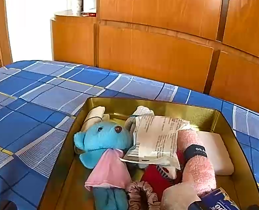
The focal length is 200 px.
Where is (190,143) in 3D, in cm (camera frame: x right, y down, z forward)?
(9.4, 5.5, 29.7)

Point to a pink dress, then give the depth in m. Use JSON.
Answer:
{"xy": [104, 156], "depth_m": 0.255}

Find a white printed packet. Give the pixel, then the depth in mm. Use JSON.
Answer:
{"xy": [156, 139], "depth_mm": 268}

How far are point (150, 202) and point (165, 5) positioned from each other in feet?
1.630

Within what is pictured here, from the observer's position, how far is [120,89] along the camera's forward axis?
0.532 metres

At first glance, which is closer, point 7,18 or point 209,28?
point 209,28

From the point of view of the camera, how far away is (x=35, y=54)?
150.6 cm

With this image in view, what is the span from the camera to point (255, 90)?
49.5cm

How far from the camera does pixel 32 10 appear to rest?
4.294 feet

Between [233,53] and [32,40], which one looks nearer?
[233,53]

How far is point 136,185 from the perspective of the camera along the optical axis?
0.240 m

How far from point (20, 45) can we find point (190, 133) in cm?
168.7

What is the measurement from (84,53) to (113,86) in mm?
236

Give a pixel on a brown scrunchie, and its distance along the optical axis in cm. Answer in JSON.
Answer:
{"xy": [143, 208], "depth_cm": 22.7}

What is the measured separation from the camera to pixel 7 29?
1.493 meters

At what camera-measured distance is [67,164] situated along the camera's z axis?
10.75 inches

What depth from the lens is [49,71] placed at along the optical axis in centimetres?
62.4

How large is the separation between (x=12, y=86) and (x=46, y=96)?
14.4cm

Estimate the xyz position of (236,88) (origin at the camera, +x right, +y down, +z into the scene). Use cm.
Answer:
(30.4, -5.8, 52.0)

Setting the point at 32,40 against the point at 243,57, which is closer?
the point at 243,57
